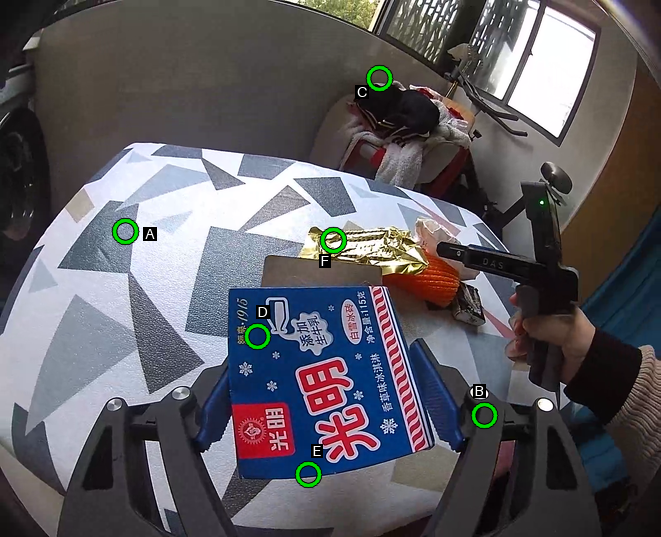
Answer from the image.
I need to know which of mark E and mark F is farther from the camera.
Mark F.
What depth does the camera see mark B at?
Approximately 61 millimeters.
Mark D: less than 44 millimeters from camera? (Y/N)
N.
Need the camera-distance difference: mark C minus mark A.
Approximately 817 millimeters.
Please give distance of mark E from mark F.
Approximately 243 millimeters.
